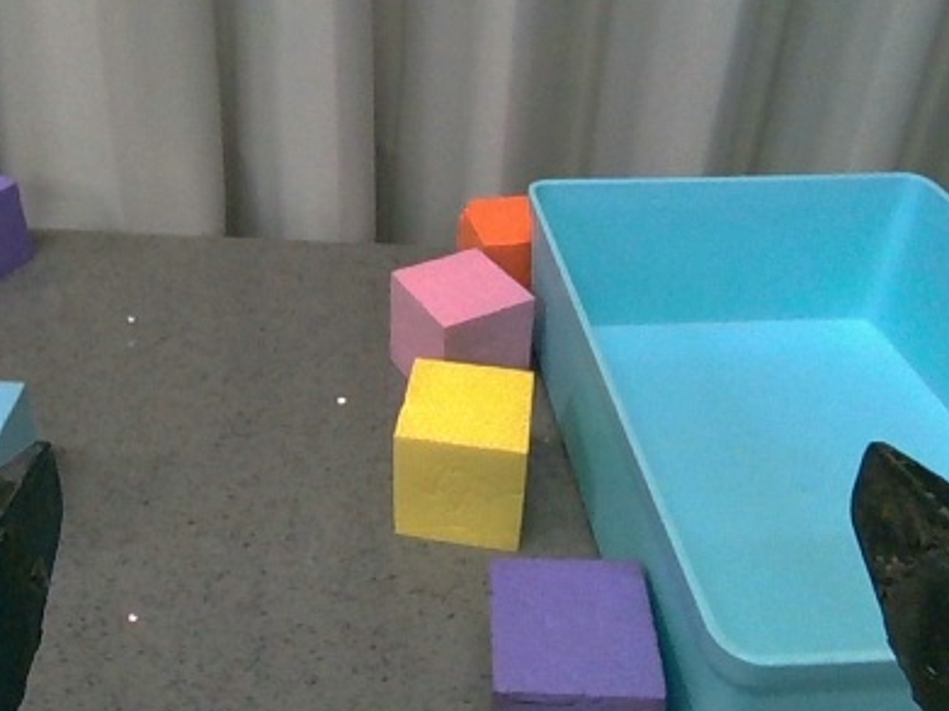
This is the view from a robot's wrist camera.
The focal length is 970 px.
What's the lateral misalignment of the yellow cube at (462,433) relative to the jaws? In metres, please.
0.038 metres to the right
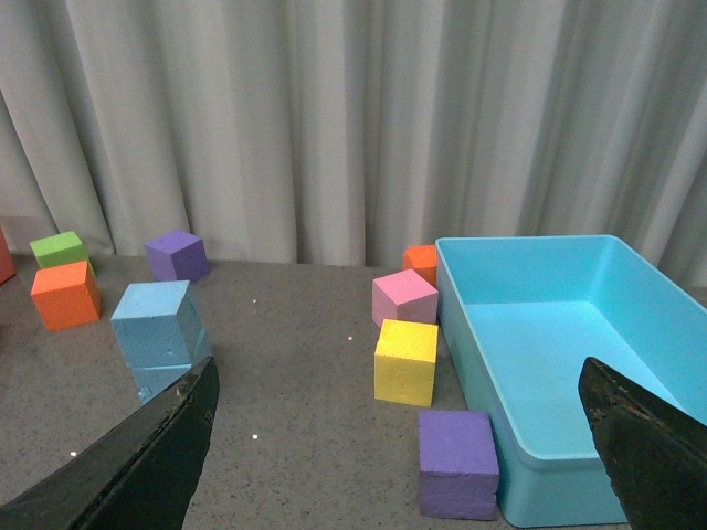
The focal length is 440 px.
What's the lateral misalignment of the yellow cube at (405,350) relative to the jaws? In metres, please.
0.043 metres to the right
